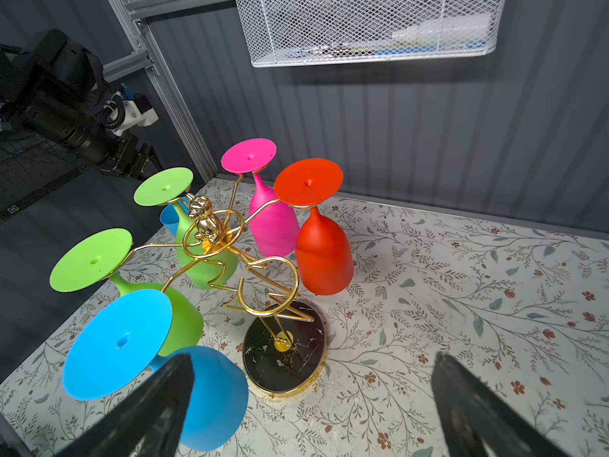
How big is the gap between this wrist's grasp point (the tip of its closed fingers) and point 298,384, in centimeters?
37.4

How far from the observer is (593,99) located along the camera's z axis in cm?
38.8

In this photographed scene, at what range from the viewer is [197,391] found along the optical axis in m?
0.249

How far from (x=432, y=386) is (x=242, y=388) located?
25.3 centimetres

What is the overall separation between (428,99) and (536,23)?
0.565ft

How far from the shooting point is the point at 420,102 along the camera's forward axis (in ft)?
1.660

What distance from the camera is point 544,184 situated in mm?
501

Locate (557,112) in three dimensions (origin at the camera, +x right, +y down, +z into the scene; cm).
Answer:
(43.3, -18.6, 41.9)

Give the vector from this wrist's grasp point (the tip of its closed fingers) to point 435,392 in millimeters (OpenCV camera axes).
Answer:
(48, 10, 1)

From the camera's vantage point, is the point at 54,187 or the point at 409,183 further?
the point at 409,183

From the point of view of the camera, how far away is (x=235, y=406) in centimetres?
28.0

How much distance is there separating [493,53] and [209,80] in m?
0.663

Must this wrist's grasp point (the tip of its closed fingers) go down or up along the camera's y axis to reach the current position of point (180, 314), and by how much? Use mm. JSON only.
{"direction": "down", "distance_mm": 55}

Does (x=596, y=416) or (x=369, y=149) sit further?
(x=369, y=149)

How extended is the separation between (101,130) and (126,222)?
443 millimetres

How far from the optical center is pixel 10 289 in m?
0.586

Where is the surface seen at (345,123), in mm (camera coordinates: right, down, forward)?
(101, -240, 613)

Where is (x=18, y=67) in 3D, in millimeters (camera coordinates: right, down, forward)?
(-348, -184, 318)

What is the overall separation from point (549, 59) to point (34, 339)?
1168 millimetres

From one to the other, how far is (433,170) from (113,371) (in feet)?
2.088

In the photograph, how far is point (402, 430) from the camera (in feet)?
1.197

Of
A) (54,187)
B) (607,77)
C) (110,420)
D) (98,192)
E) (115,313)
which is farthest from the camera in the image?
(98,192)

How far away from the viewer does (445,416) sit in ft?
0.294

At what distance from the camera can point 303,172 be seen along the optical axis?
0.966 feet

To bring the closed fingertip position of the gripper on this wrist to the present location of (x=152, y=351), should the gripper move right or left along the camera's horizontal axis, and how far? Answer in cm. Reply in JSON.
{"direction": "left", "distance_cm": 10.7}

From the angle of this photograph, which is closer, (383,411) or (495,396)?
(495,396)

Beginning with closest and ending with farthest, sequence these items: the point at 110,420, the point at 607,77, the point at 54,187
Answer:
the point at 110,420
the point at 607,77
the point at 54,187
